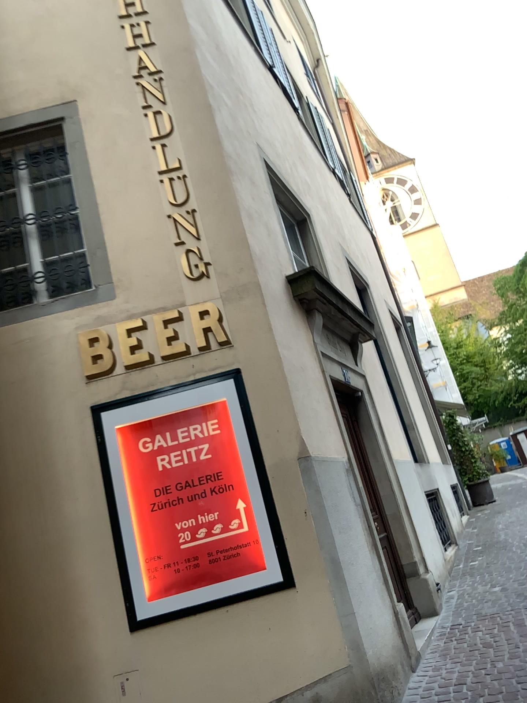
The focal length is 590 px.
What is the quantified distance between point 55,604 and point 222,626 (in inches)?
41.6

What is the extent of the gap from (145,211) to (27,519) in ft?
7.62

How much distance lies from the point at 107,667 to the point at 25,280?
2.73 metres

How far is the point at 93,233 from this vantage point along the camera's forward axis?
4445 millimetres

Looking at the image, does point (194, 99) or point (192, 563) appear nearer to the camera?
point (192, 563)

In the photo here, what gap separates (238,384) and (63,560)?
1586mm

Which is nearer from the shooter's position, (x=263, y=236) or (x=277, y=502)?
(x=277, y=502)

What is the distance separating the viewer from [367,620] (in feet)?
12.9

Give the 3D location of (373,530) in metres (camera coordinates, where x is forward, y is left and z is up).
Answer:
(4.78, -0.88, -1.46)

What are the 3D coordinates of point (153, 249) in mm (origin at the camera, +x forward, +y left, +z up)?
(4367, 821, 738)

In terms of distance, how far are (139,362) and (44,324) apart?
2.54 ft

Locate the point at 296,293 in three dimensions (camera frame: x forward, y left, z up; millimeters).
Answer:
(4895, -265, 463)

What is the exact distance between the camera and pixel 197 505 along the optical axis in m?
3.91

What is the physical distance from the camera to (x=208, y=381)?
4059mm

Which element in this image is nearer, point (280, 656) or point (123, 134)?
point (280, 656)

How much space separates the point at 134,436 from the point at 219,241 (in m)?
1.54

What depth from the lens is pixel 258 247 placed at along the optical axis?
4.68m

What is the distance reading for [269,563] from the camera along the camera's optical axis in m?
3.73

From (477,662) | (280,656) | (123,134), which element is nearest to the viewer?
(280,656)

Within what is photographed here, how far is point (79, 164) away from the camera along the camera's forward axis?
4590 mm

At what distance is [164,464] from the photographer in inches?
157

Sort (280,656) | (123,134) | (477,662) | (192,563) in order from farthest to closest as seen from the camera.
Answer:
(123,134) > (477,662) > (192,563) > (280,656)

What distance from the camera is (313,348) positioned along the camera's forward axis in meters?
4.92
